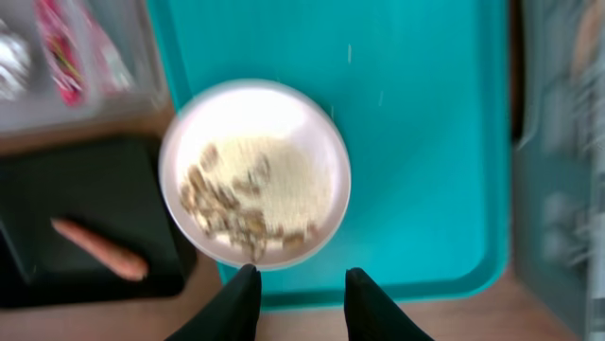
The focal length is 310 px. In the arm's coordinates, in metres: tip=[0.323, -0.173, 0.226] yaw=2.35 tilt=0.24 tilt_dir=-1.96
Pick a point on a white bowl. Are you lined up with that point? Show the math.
White bowl: pixel (247, 108)
Where the gripper would land: (323, 156)
Gap right in the picture ≈ -0.072 m
Gap up in the picture ≈ 0.045 m
Picture right, in the arm's axes = (cos(yaw), sin(yaw)) = (cos(2.35), sin(2.35)) = (-0.703, 0.711)
Picture up, in the arm's axes = (-sin(yaw), cos(yaw)) = (-0.711, -0.703)
Move = gap right * picture right + gap up * picture up = -0.072 * (-0.703, 0.711) + 0.045 * (-0.711, -0.703) = (0.019, -0.083) m
Goal = tip + move = (0.323, -0.173) + (0.019, -0.083) = (0.342, -0.256) m
Length of the move = sqrt(0.019^2 + (-0.083)^2) = 0.085 m
Lined up (within 0.02 m)? 0.085 >= 0.02, so no
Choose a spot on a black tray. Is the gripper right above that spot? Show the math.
Black tray: pixel (87, 183)
Where the gripper would land: (323, 156)
Gap right in the picture ≈ -0.277 m
Gap up in the picture ≈ -0.043 m
Picture right, in the arm's axes = (cos(yaw), sin(yaw)) = (cos(2.35), sin(2.35)) = (-0.703, 0.711)
Picture up, in the arm's axes = (-sin(yaw), cos(yaw)) = (-0.711, -0.703)
Move = gap right * picture right + gap up * picture up = -0.277 * (-0.703, 0.711) + (-0.043) * (-0.711, -0.703) = (0.225, -0.167) m
Goal = tip + move = (0.323, -0.173) + (0.225, -0.167) = (0.548, -0.340) m
Length of the move = sqrt(0.225^2 + (-0.167)^2) = 0.280 m
Lined up (within 0.02 m)? 0.280 >= 0.02, so no
